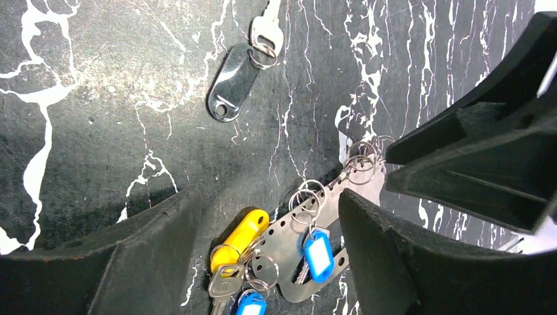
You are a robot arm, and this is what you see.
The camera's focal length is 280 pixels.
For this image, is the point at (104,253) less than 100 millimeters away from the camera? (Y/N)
Y.
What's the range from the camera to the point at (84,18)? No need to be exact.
122 millimeters.
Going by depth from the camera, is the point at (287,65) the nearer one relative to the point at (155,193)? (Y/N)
N.
